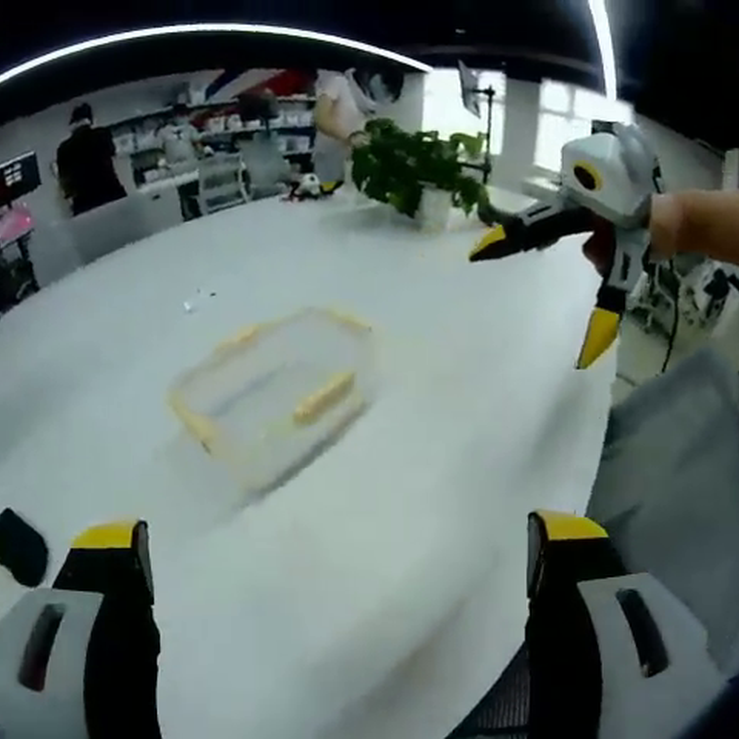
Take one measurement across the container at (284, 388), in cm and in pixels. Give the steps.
Actual size ≈ 14.0 cm
Opposite edges: (240, 331), (331, 444)
Size in the image = √((331 - 240)² + (444 - 331)²) = 145 px
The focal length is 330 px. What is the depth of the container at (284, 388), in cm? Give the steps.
Distance = focal length × actual size / size in the image = 330 × 14.0 / 145 = 31.9 cm
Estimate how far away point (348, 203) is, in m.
0.972
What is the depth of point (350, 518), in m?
0.241
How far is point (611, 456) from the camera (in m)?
0.273
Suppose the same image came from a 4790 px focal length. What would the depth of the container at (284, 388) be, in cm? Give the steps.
Distance = focal length × actual size / size in the image = 4790 × 14.0 / 145 = 462.5 cm
